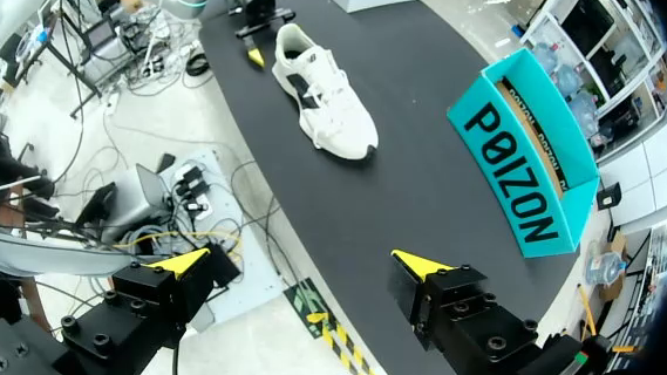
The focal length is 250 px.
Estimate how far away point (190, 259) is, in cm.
9.7
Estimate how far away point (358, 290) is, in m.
0.38
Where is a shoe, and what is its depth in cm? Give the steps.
Pixel: (335, 118)
Edge pixels: (299, 107), (347, 79)
Apparent size = sqrt((347 - 299)**2 + (107 - 79)**2) = 56 px
Real size ~ 10.0 cm
Depth = focal length * real size / apparent size = 250 * 10.0 / 56 = 44.6 cm
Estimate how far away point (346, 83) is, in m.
0.41
